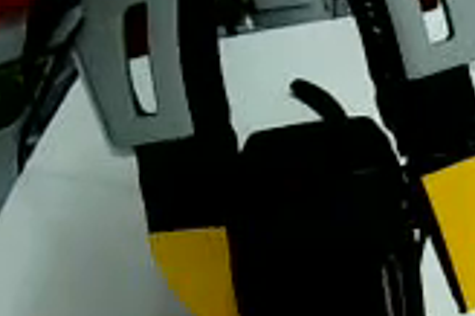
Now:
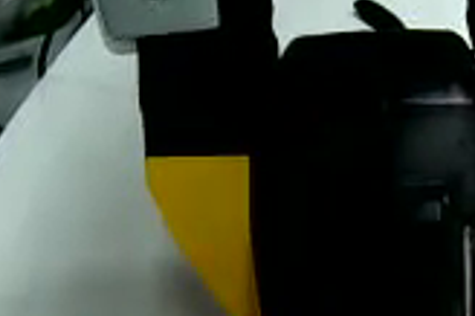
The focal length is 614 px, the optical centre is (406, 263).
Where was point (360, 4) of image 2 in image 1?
[296, 85]
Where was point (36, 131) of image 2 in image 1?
[23, 221]
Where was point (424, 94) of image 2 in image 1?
[348, 168]
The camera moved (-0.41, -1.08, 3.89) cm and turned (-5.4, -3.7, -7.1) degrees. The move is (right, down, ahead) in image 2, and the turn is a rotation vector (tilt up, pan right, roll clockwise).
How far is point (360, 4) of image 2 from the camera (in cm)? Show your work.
Match in image 1: (296, 85)
Lens distortion: too large to triangulate
Estimated depth ≈ 33.5 cm
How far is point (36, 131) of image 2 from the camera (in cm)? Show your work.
Match in image 1: (23, 221)
Lens distortion: too large to triangulate
Estimated depth ≈ 25.9 cm
